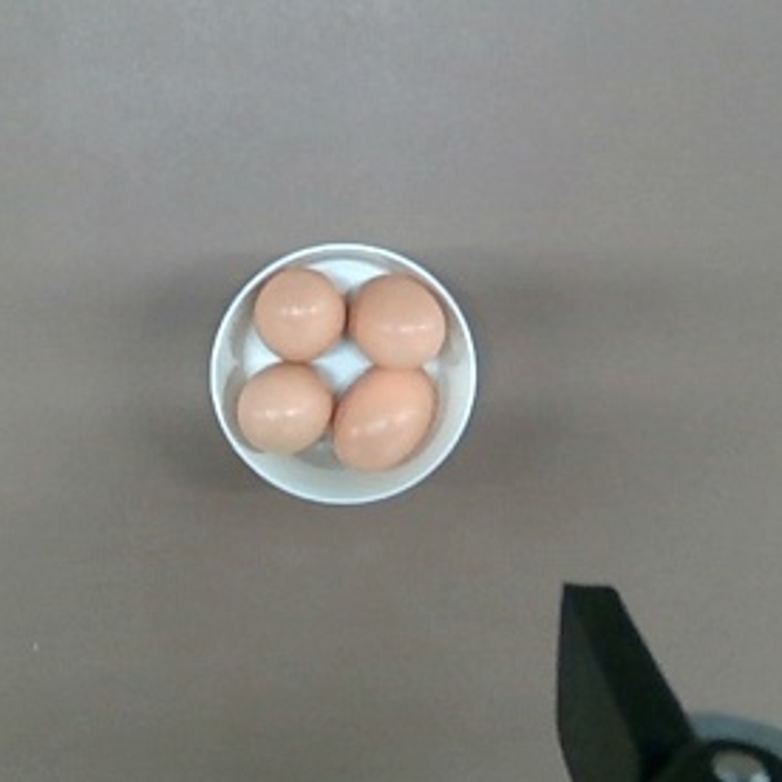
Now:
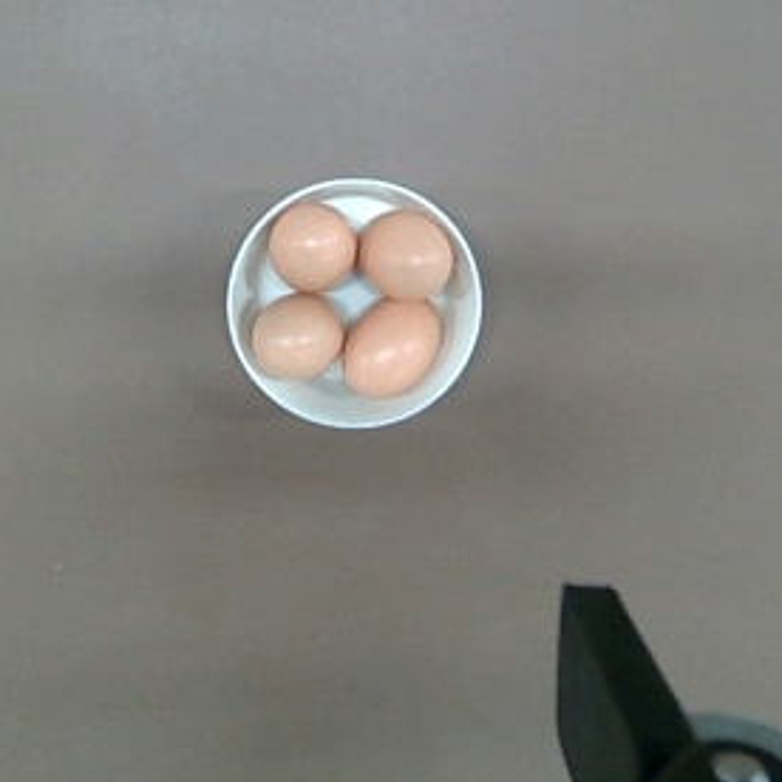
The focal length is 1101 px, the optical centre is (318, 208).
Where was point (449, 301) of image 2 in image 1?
[442, 369]
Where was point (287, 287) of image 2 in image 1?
[273, 356]
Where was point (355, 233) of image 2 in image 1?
[344, 300]
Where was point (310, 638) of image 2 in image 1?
[300, 718]
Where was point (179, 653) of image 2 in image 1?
[164, 734]
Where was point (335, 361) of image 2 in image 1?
[325, 433]
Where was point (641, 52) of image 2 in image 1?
[638, 108]
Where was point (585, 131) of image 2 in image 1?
[581, 190]
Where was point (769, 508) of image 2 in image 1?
[776, 578]
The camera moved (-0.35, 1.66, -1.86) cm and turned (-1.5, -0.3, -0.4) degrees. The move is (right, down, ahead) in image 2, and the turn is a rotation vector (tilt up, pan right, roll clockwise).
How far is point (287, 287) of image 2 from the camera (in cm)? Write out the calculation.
Same point in image 1: (273, 356)
Lens distortion: small
Without the rotation = (273, 356) rotated by (1.5, 0.3, 0.4) degrees = (278, 326)
Disparity in y = 326 - 287 = 39 px
Pixels from centre = 326 - 208 = 118 px
Depth = (focal length * move down - pixels from centre * move ahead) / disparity = (1101 * 1.66 - 118 * (-1.86)) / 39 = (1827.66 - (-219.48)) / 39 = 2047.14 / 39 = 52.5 cm
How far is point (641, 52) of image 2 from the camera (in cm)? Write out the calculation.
Same point in image 1: (638, 108)
Lens distortion: small
Without the rotation = (638, 108) rotated by (1.5, 0.3, 0.4) degrees = (646, 81)
Disparity in y = 81 - 52 = 29 px
Pixels from centre = 81 - 208 = -127 px
Depth = (focal length * move down - pixels from centre * move ahead) / disparity = (1101 * 1.66 - (-127) * (-1.86)) / 29 = (1827.66 - 236.22) / 29 = 1591.44 / 29 = 54.9 cm
